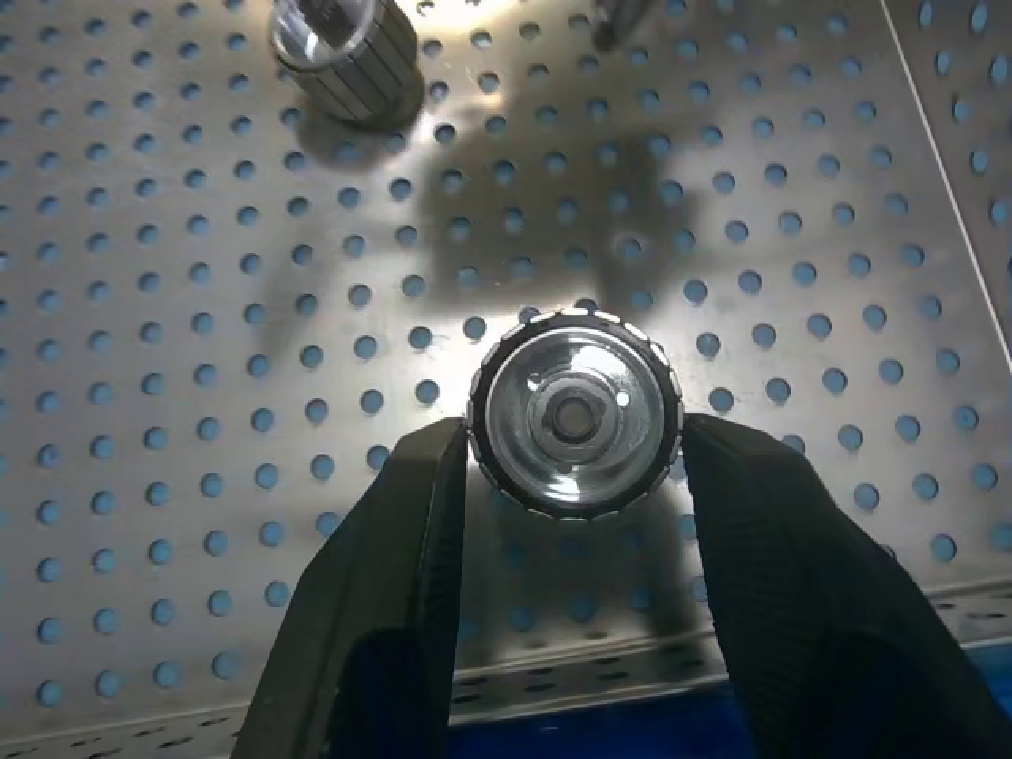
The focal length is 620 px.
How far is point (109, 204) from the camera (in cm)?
19.1
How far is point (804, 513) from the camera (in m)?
0.071
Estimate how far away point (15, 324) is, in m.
0.186
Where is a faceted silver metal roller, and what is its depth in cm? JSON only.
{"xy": [574, 407], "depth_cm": 10.7}
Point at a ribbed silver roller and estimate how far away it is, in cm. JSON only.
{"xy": [350, 51], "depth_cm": 16.8}
